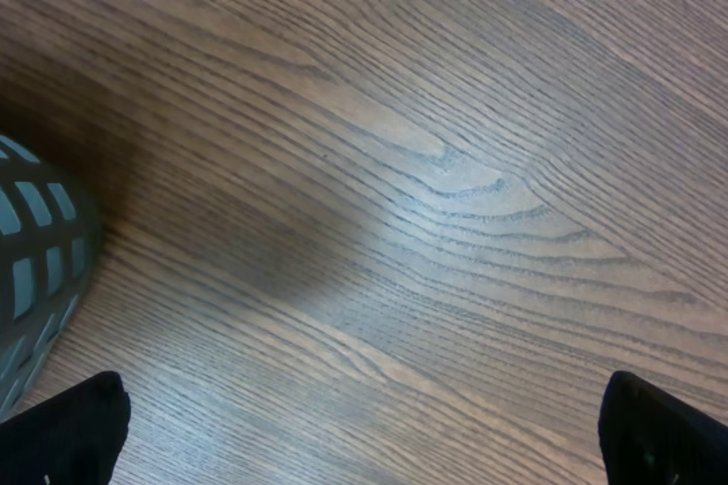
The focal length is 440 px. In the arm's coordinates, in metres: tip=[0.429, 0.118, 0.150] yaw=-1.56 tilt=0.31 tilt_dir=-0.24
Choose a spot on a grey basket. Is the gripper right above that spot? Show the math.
Grey basket: at (3, 216)
Going straight down, the gripper lands at: (318, 260)
Offset right in the picture ~ -0.102 m
Offset up in the picture ~ 0.035 m
Picture right, in the arm's axes = (cos(yaw), sin(yaw)) = (cos(-1.56), sin(-1.56)) = (0.011, -1.000)
Picture up, in the arm's axes = (-sin(yaw), cos(yaw)) = (1.000, 0.011)
Move = offset right * picture right + offset up * picture up = -0.102 * (0.011, -1.000) + 0.035 * (1.000, 0.011) = (0.034, 0.102) m
New position = tip + move = (0.429, 0.118) + (0.034, 0.102) = (0.463, 0.220) m
Length of the move = sqrt(0.034**2 + 0.102**2) = 0.108 m
Lined up (within 0.02 m)? 0.108 >= 0.02, so no
